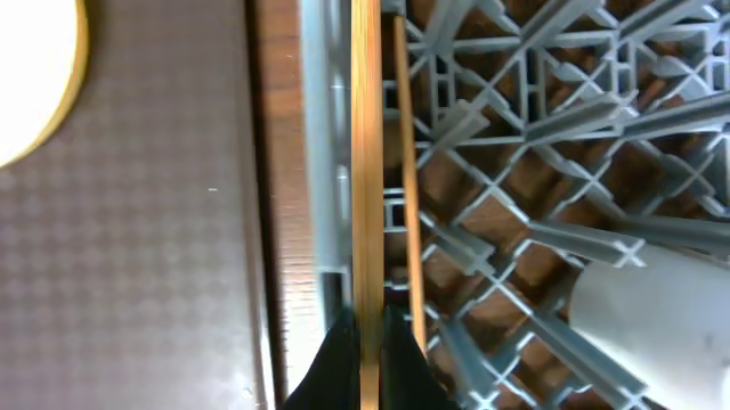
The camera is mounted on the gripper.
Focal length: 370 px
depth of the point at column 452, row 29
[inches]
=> 8 inches
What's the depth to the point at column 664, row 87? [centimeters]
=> 21 centimeters
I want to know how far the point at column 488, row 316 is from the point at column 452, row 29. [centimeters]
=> 17 centimeters
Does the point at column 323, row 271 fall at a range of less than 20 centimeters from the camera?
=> yes
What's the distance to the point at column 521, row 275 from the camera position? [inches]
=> 9 inches
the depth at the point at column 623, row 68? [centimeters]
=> 21 centimeters
